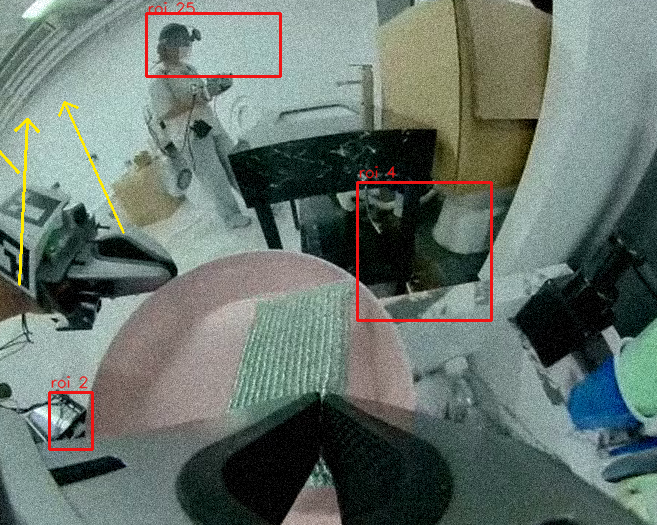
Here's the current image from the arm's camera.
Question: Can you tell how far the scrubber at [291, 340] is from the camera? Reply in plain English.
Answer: From the viewpoint of this photo, the scrubber at [291, 340] is 13.8 cm away.

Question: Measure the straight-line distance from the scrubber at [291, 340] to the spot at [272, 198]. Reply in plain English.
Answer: Measured in 3D, the distance from the scrubber at [291, 340] to the spot at [272, 198] is 49.0 cm.

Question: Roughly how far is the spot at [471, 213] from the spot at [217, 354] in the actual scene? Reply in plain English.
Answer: The distance from the spot at [471, 213] to the spot at [217, 354] is 99.9 cm.

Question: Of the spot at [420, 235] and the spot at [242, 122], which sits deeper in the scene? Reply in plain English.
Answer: Of the spot at [420, 235] and the spot at [242, 122], the one farther from the camera is the spot at [242, 122].

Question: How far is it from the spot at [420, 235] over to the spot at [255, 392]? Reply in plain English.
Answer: Measured in 3D, the distance from the spot at [420, 235] to the spot at [255, 392] is 108.8 cm.

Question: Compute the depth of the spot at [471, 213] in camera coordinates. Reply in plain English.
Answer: The spot at [471, 213] lies at roughly 83.3 cm from the camera.

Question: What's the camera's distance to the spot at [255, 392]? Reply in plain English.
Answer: The z-distance from the camera to the spot at [255, 392] is 12.2 cm.

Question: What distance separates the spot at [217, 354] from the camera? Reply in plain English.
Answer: The photo places the spot at [217, 354] at a depth of 17.9 cm.

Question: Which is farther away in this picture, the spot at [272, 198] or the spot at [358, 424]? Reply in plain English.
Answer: Given the spot at [272, 198] and the spot at [358, 424], the farther one from the lens is the spot at [272, 198].

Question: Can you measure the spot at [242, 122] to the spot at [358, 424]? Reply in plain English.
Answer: Straight-line distance, the spot at [242, 122] to the spot at [358, 424]: 304.5 cm.

